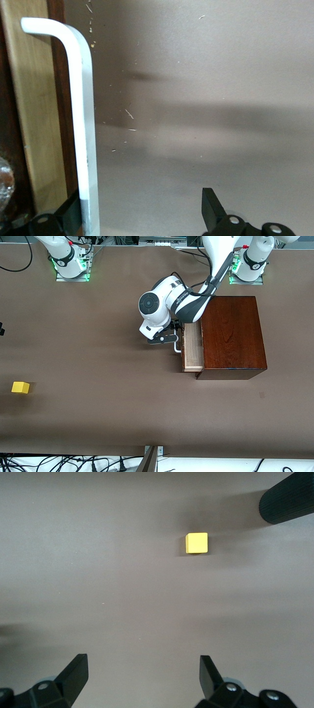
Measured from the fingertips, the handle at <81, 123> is 8.7 centimeters away.
